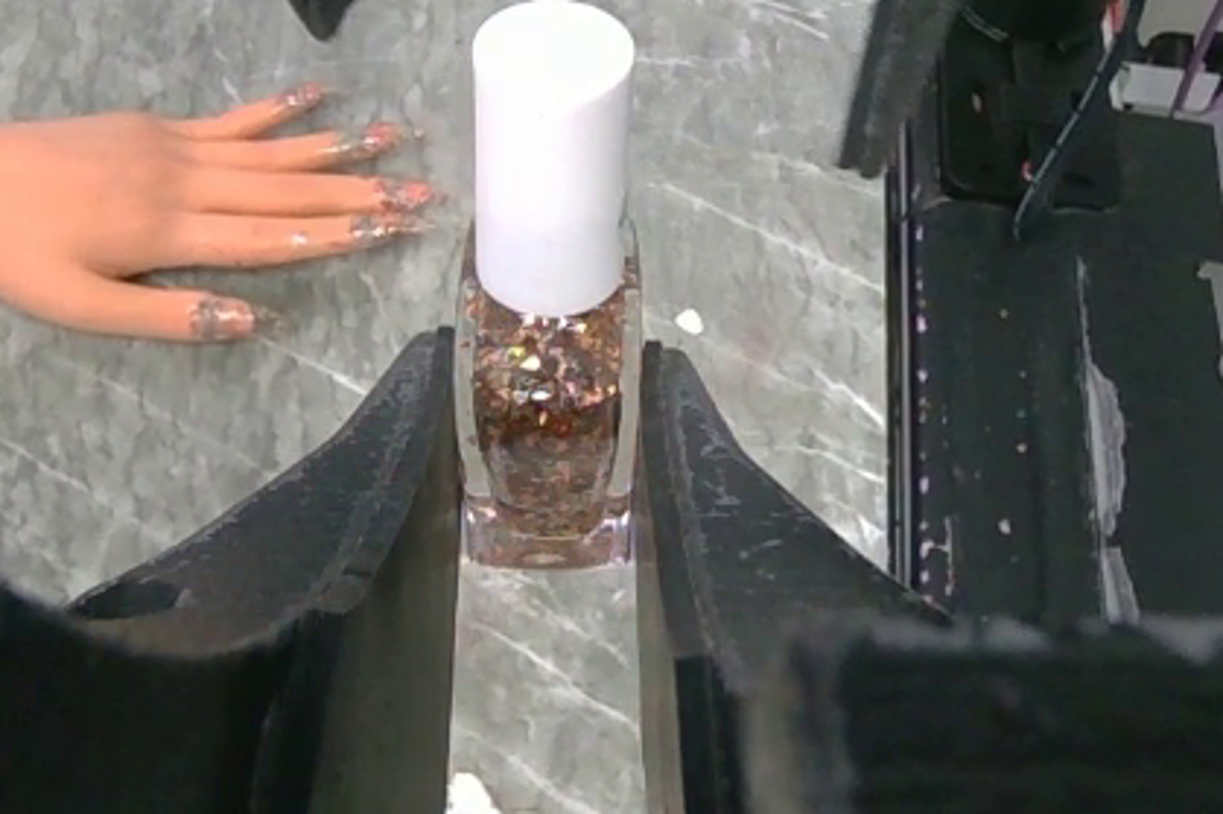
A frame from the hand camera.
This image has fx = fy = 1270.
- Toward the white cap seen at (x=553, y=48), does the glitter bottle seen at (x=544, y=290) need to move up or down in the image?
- up
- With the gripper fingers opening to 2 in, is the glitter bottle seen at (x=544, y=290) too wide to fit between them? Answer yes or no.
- no
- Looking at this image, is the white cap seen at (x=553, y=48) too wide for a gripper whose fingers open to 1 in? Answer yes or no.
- no
